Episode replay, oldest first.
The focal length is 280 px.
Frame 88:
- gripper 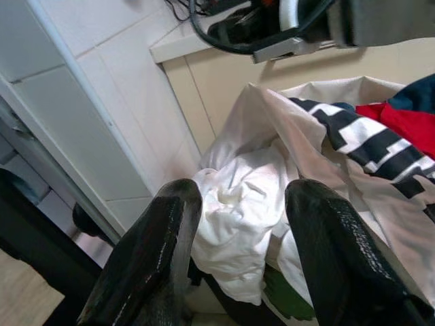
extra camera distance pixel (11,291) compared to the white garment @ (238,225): 12 cm
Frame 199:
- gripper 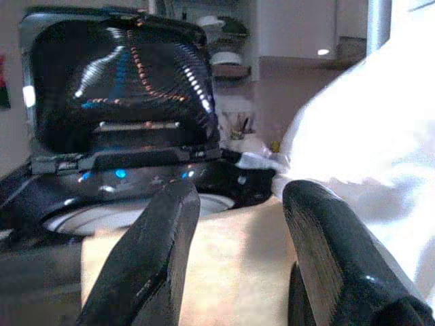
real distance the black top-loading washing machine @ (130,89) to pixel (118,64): 6 cm
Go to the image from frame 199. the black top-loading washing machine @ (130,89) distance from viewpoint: 63 cm
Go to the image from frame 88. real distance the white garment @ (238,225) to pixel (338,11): 23 cm
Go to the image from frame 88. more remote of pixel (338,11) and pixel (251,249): pixel (251,249)
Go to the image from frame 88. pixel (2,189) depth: 46 cm
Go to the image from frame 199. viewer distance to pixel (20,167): 55 cm
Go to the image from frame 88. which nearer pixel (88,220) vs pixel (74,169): pixel (74,169)
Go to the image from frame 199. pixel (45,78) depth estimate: 56 cm
